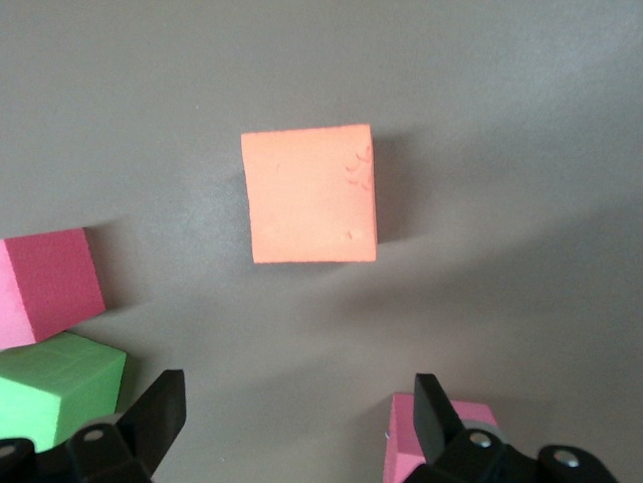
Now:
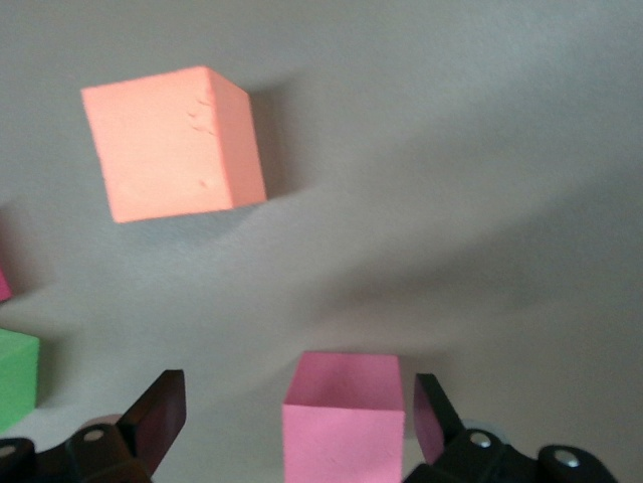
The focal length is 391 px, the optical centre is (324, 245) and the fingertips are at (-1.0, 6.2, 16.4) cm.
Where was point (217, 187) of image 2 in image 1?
[364, 240]
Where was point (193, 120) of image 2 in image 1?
[349, 174]
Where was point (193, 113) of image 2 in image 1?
[350, 167]
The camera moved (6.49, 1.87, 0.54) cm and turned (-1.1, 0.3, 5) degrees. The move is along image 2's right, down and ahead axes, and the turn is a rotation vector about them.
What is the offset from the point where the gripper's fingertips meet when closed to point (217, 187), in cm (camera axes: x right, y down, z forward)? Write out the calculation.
In image 1: (364, 240)
Lens distortion: small
With the camera's turn undone = (364, 240) rotated by (1.1, -0.3, -5) degrees = (361, 229)
Disparity in x = 361 - 217 = 144 px
Pixels from centre = 361 - 324 = 37 px
Depth = (focal length * move right - pixels from centre * move ahead) / disparity = (391 * 6.49 - 37 * 0.54) / 144 = (2537.59 - 19.98) / 144 = 2517.61 / 144 = 17.5 cm
Right of the camera = (x - centre x) * depth / focal length = (217 - 324) * 17.5 / 391 = -4.8 cm
Down from the camera = (y - centre y) * depth / focal length = (187 - 245) * 17.5 / 391 = -2.6 cm
Offset = (right, down, depth) - fingertips = (-4.8, -2.6, 17.5) - (-1.0, 6.2, 16.4) = (-3.8, -8.8, 1.1) cm
Between the fingers? no
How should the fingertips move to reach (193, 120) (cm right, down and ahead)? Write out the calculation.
In image 1: (349, 174)
Lens distortion: small
With the camera's turn undone = (349, 174) rotated by (1.1, -0.3, -5) degrees = (340, 164)
Disparity in x = 340 - 193 = 147 px
Pixels from centre = 340 - 324 = 16 px
Depth = (focal length * move right - pixels from centre * move ahead) / disparity = (391 * 6.49 - 16 * 0.54) / 147 = (2537.59 - 8.64) / 147 = 2528.95 / 147 = 17.2 cm
Right of the camera = (x - centre x) * depth / focal length = (193 - 324) * 17.2 / 391 = -5.8 cm
Down from the camera = (y - centre y) * depth / focal length = (120 - 245) * 17.2 / 391 = -5.5 cm
Offset = (right, down, depth) - fingertips = (-5.8, -5.5, 17.2) - (-1.0, 6.2, 16.4) = (-4.8, -11.7, 0.8) cm
Between the fingers? no
